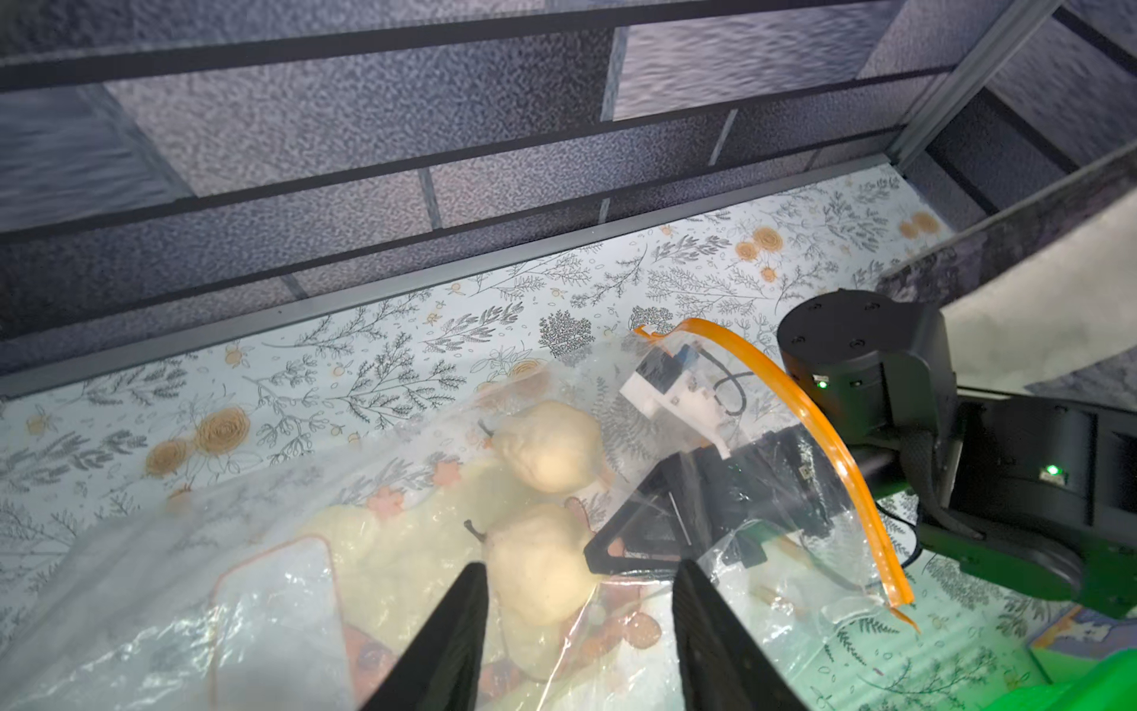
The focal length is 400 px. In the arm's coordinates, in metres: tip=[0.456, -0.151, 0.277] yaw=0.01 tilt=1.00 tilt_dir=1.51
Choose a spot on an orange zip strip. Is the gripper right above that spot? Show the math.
Orange zip strip: pixel (898, 591)
Where the gripper would land: (543, 595)
Error right in the picture ≈ 0.176 m
Error up in the picture ≈ 0.000 m
Picture right, in the arm's axes = (cos(yaw), sin(yaw)) = (cos(0.01), sin(0.01)) = (1.000, 0.010)
Picture up, in the arm's axes = (-sin(yaw), cos(yaw)) = (-0.010, 1.000)
Move = error right * picture right + error up * picture up = 0.176 * (1.000, 0.010) + 0.000 * (-0.010, 1.000) = (0.176, 0.002) m
Target = tip + move = (0.456, -0.151) + (0.176, 0.002) = (0.632, -0.149) m
Distance to move = sqrt(0.176^2 + 0.002^2) = 0.176 m
Lined up (within 0.02 m)? 0.176 >= 0.02, so no
